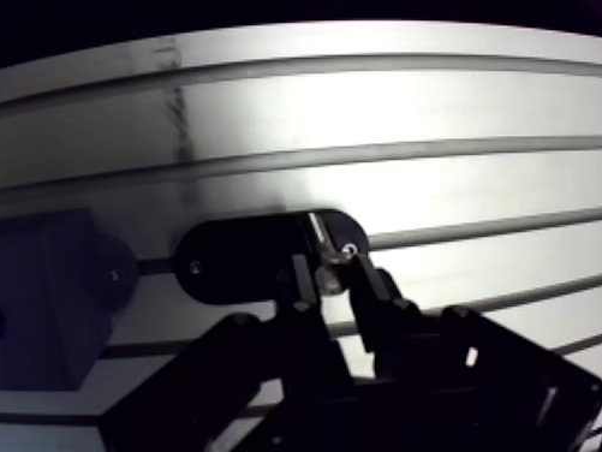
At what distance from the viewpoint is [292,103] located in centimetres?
23.7

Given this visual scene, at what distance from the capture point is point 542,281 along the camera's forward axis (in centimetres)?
28.0

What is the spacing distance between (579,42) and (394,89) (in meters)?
0.149

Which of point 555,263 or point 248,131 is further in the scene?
point 555,263

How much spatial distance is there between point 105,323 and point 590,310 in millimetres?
330

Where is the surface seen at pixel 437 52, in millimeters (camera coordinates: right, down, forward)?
(80, -98, 243)

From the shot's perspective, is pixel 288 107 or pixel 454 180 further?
pixel 454 180

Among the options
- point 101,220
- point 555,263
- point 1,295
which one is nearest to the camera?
point 1,295

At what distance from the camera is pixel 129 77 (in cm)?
22.3

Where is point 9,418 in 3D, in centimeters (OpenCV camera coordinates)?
(-19.8, 13.5, 25.1)

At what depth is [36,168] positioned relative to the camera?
0.223 m

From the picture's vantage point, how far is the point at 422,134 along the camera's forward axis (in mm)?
250

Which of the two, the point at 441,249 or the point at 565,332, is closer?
the point at 441,249

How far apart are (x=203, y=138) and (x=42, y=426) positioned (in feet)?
0.714

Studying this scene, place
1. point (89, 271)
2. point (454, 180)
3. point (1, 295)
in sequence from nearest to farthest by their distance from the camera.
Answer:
point (1, 295), point (89, 271), point (454, 180)

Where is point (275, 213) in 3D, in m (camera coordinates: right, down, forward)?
(-0.013, -0.007, 0.246)

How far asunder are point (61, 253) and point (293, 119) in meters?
0.134

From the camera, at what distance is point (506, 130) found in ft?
0.842

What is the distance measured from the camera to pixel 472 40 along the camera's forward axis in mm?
245

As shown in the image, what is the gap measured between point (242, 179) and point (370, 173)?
0.229ft

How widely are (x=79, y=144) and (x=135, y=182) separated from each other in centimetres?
3.7

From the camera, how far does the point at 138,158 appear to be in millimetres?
231

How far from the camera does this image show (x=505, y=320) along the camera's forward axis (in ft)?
0.923
